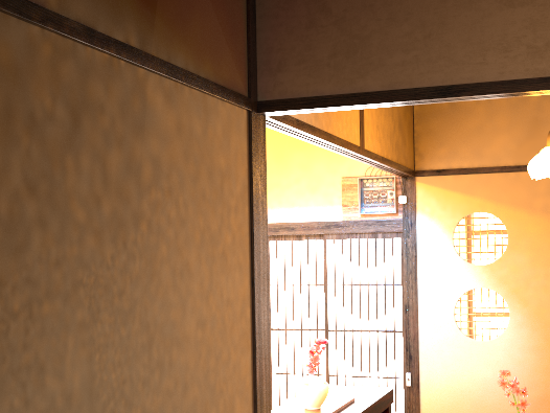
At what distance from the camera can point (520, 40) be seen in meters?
3.60

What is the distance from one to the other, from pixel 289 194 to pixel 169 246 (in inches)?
193

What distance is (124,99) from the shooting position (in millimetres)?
2777

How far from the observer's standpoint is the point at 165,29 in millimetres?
3082

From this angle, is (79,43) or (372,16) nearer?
(79,43)

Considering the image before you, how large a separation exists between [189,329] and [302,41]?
136 cm

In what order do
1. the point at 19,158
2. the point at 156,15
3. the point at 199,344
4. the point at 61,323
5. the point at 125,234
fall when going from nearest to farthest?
1. the point at 19,158
2. the point at 61,323
3. the point at 125,234
4. the point at 156,15
5. the point at 199,344

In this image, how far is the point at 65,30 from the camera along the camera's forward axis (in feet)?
7.98

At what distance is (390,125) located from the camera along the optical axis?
671 cm

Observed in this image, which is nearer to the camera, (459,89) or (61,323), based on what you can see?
(61,323)

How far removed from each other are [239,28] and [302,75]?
322 millimetres

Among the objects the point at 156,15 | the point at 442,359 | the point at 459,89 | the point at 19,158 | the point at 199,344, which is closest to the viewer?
the point at 19,158

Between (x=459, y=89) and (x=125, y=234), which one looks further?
(x=459, y=89)

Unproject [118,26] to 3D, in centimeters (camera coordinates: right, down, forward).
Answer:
(-47, -54, 276)

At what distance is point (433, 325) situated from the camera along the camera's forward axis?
7510 millimetres

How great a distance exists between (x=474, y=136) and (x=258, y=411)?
426 centimetres

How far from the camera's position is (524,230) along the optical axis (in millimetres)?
7329

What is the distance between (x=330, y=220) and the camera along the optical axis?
25.6 ft

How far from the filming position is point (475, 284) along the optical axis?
24.4ft

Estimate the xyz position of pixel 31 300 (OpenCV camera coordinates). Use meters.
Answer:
(-0.60, 0.23, 2.25)

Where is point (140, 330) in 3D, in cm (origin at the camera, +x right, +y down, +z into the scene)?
(-41, 38, 282)

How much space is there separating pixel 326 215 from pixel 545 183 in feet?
5.68

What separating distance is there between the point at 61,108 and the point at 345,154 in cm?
341
